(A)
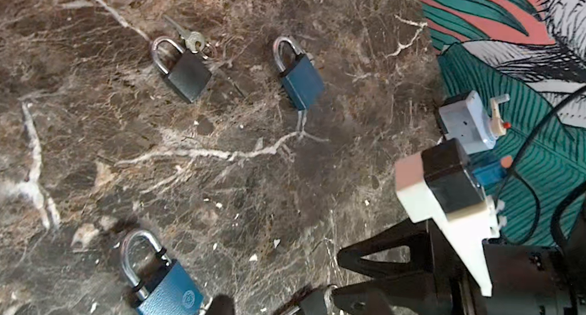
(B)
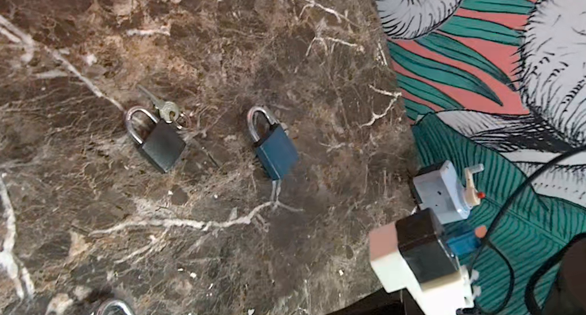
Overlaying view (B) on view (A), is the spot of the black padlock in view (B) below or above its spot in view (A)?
Below.
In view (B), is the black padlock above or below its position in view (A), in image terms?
Below.
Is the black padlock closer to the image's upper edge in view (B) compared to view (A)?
No.
